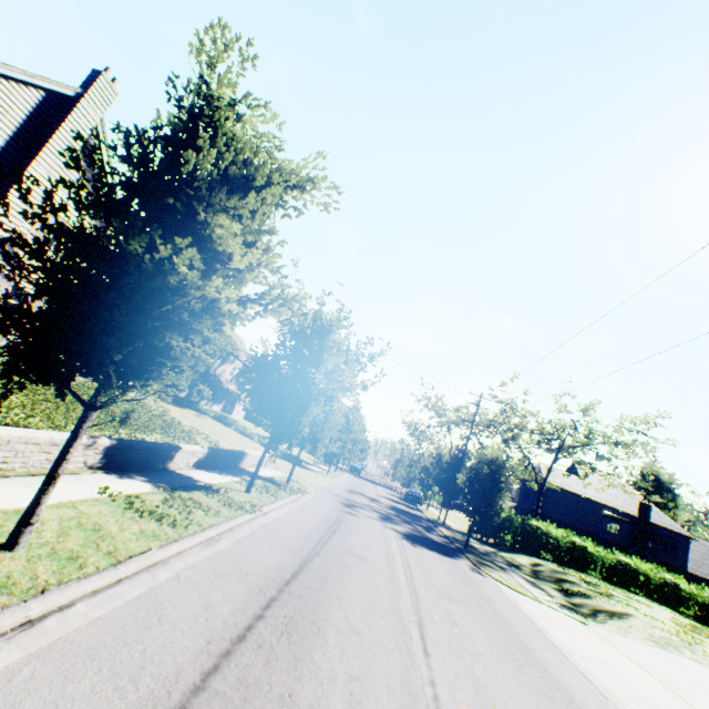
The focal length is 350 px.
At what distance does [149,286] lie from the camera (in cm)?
407

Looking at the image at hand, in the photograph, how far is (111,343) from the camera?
158 inches

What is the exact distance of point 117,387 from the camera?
4812mm

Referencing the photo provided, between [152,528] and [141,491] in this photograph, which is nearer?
[152,528]

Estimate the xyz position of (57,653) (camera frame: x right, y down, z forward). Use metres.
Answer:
(-2.76, 2.77, 3.29)

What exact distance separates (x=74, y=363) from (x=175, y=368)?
3.94ft

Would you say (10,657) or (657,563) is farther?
(657,563)

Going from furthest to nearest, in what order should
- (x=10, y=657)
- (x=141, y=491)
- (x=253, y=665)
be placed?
(x=141, y=491)
(x=253, y=665)
(x=10, y=657)

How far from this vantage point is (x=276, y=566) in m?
7.31

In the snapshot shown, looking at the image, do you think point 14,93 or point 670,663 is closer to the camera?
point 670,663

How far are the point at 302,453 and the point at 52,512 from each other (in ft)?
144

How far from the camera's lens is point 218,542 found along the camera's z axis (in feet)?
24.3

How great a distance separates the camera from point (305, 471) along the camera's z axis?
28484mm

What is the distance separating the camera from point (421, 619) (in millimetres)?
7551

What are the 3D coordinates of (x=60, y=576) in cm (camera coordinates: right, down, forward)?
(-346, 261, 417)

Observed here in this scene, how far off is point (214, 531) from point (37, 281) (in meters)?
5.83

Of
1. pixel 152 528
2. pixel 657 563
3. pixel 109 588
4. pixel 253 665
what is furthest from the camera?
pixel 657 563

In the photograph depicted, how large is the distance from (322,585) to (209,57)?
30.6 feet

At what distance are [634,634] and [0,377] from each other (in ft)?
72.6

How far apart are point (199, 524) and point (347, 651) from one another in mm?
3981

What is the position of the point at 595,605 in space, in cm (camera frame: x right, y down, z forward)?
(1180, 1229, 1736)

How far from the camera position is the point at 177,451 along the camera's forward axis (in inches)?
461

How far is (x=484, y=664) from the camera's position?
261 inches
